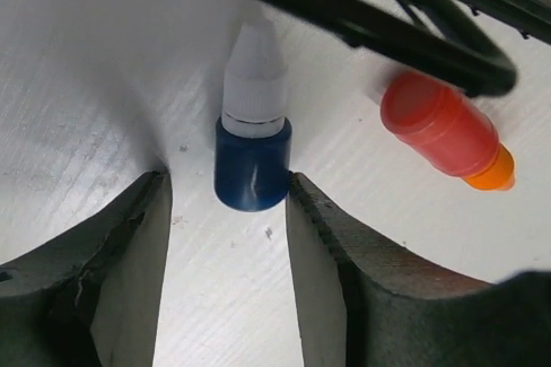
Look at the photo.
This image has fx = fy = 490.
[request] If the orange cap at x=496, y=178 and the blue-capped marker at x=254, y=128 were accidentally swapped, on which side of the orange cap at x=496, y=178 would the blue-capped marker at x=254, y=128 then be, left or right?
[reply] right
[request] With y measured downward from the top of the image, whose center has the lower y number, the ribbed white cap at x=254, y=82 or the orange cap at x=496, y=178?
[reply] the ribbed white cap
[request] To give the ribbed white cap at x=254, y=82 more sideways clearance from the orange cap at x=496, y=178, which way should the ribbed white cap at x=254, y=82 be slid in the image, right or left?
[reply] left
